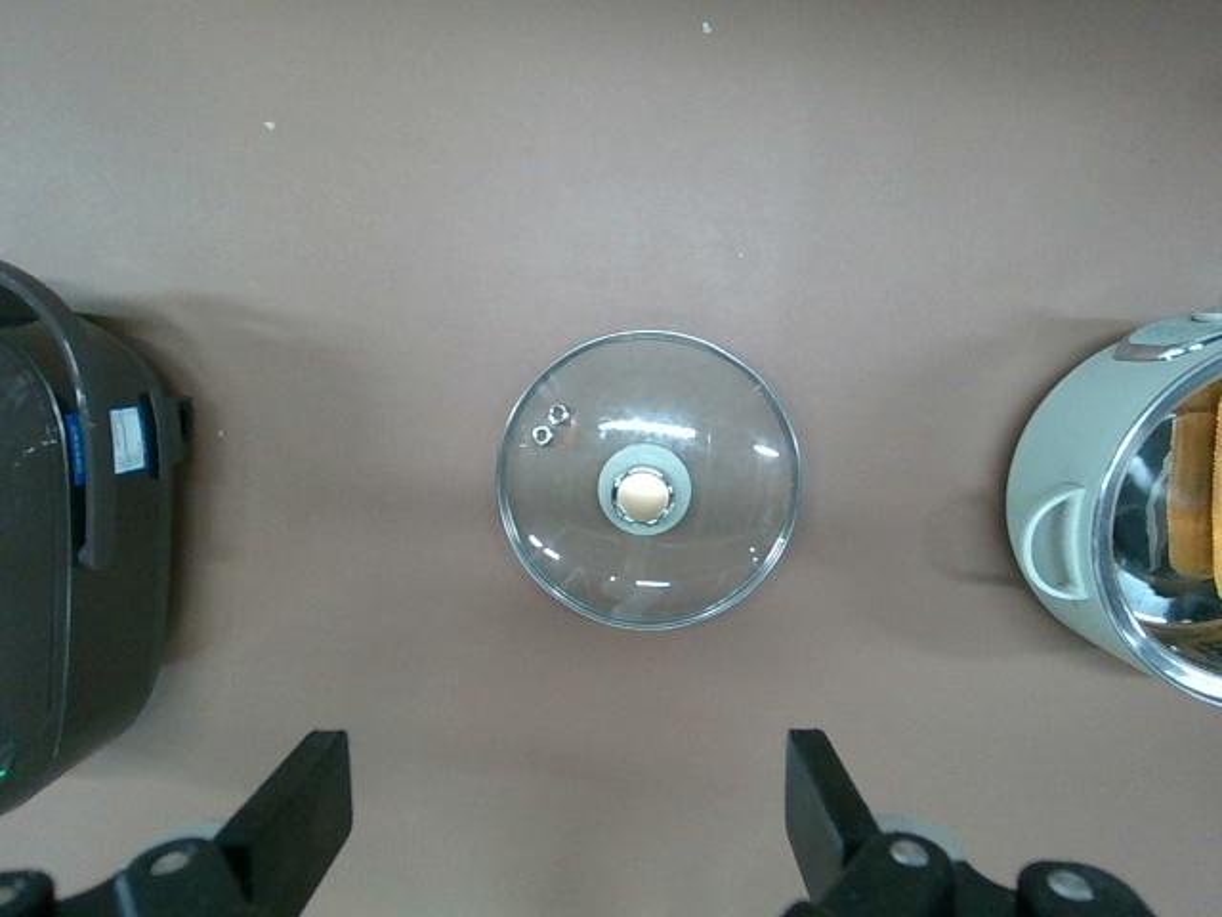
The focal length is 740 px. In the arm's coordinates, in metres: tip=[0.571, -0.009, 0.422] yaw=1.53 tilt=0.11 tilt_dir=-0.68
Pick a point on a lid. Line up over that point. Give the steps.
Lid: at (652, 469)
Where the gripper would land: (637, 454)
Gap right in the picture ≈ 0.010 m
Gap up in the picture ≈ -0.010 m
Picture right, in the arm's axes = (cos(yaw), sin(yaw)) = (cos(1.53), sin(1.53)) = (0.041, 0.999)
Picture up, in the arm's axes = (-sin(yaw), cos(yaw)) = (-0.999, 0.041)
Move = gap right * picture right + gap up * picture up = 0.010 * (0.041, 0.999) + (-0.010) * (-0.999, 0.041) = (0.010, 0.010) m
New position = tip + move = (0.571, -0.009) + (0.010, 0.010) = (0.581, 0.001) m
Distance to move = sqrt(0.010^2 + 0.010^2) = 0.014 m
Lined up to begin with (within 0.02 m)? 0.014 < 0.02, so yes
